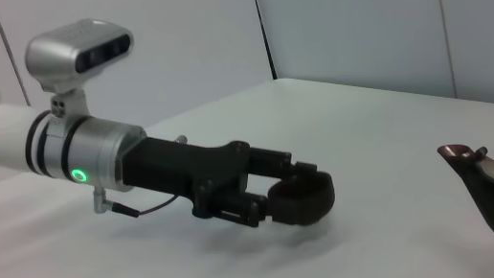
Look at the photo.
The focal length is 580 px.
Considering only horizontal position, should the spout be moved right or left to be centred in the frame?
Options: right | left
left

Does the teacup have a width smaller than 34 millimeters?
Options: Yes | No
No

The teacup stays put; if you carried the spout there, would you move it right or left across the image?
Options: left | right
left

